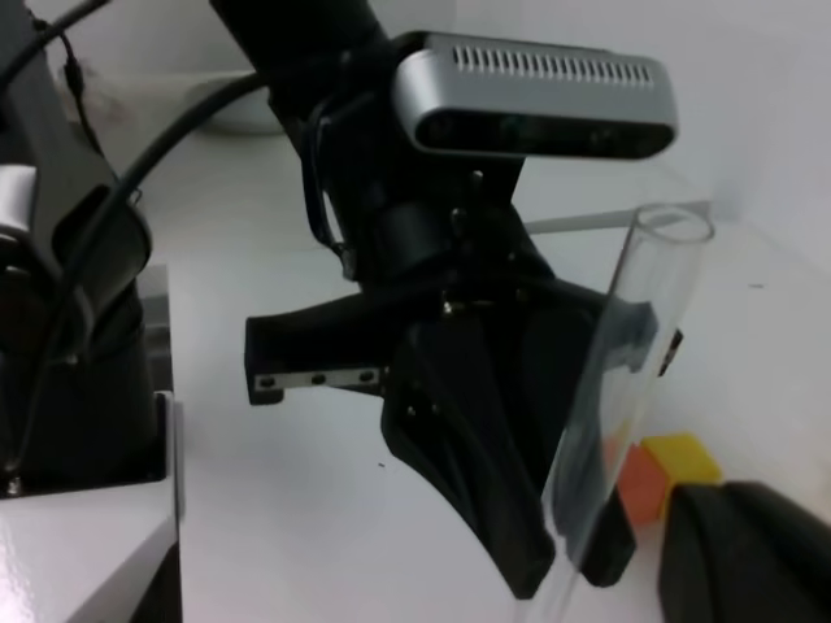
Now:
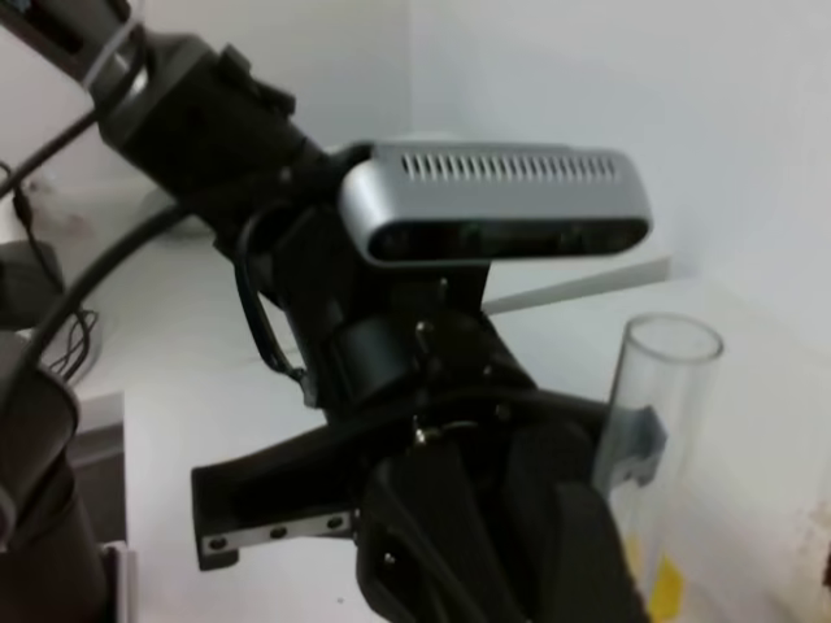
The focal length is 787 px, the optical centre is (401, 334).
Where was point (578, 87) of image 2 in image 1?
[635, 24]
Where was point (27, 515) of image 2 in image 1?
[100, 332]
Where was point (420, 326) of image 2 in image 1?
moved
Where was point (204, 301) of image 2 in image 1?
[245, 194]
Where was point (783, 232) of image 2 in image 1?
[830, 178]
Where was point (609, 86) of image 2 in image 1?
[668, 24]
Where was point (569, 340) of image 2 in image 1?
[606, 264]
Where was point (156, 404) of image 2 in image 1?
[198, 279]
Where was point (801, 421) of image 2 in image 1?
out of view
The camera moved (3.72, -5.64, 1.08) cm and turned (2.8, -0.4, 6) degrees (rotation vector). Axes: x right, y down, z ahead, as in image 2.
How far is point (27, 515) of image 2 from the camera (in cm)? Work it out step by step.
Same point in image 1: (100, 332)
Lens distortion: small
Corrected for the turn = (100, 332) rotated by (-2.8, 0.4, -6) degrees = (109, 402)
Shift in y = 402 - 515 = -113 px
Pixels from centre = 402 - 334 = 68 px
Depth = (focal length · move down - pixels from centre · move ahead) / shift = (787 · (-5.64) - 68 · 1.08) / (-113) = (-4438.68 - 73.44) / (-113) = -4512.12 / (-113) = 39.9 cm
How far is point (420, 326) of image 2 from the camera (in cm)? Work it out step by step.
Same point in image 1: it moved, so can't triangulate
Depth ≈ 22.8 cm
